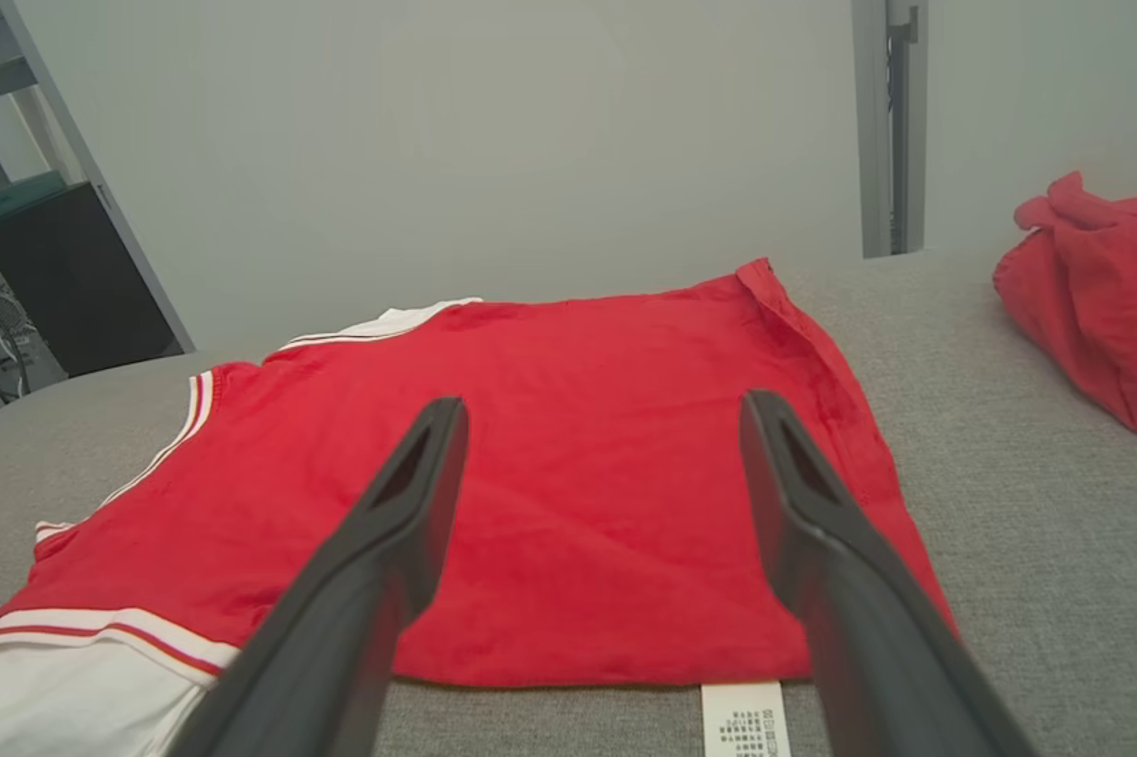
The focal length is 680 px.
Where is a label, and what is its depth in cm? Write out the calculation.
Position in the image: (744, 705)
Edges: (705, 737), (786, 732)
Apparent size = √((786 − 705)² + (737 − 732)²) = 81 px
Actual size ≈ 2.4 cm
Distance from the camera = focal length × actual size / apparent size = 680 × 2.4 / 81 = 20.1 cm
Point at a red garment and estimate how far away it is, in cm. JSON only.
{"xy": [604, 589], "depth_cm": 25.3}
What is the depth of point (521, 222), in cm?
82.6
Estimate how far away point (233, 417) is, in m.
0.438
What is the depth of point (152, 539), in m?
0.339
